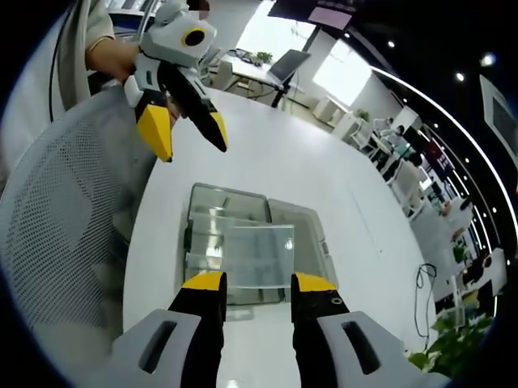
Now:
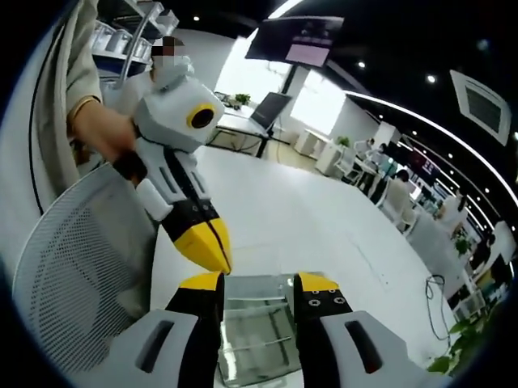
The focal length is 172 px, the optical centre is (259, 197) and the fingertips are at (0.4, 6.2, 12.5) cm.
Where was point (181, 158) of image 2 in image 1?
[184, 73]
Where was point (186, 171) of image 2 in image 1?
[189, 81]
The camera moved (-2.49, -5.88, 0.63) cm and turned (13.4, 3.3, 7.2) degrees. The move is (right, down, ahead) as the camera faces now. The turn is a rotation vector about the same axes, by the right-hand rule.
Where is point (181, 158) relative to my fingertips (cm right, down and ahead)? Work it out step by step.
Match in image 1: (184, 73)
Lens distortion: too large to triangulate
Depth: about 15.7 cm
Right of the camera: about -7.8 cm
Down from the camera: about -3.9 cm
Offset = (right, down, depth) - fingertips = (-7.8, -3.9, 15.7) - (0.4, 6.2, 12.5) = (-8.2, -10.1, 3.2) cm
Would the fingertips close on that exact spot? no
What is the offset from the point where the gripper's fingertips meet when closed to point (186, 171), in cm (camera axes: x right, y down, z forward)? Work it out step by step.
Match in image 1: (189, 81)
Lens distortion: too large to triangulate
Depth: about 15.4 cm
Right of the camera: about -7.1 cm
Down from the camera: about -2.5 cm
Offset = (right, down, depth) - fingertips = (-7.1, -2.5, 15.4) - (0.4, 6.2, 12.5) = (-7.5, -8.7, 2.9) cm
Would the fingertips close on that exact spot? no
